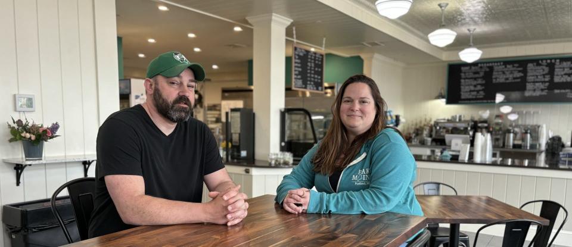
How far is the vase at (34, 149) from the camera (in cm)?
264.6
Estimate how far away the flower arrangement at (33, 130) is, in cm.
264.1
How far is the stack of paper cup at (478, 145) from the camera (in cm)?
455.5
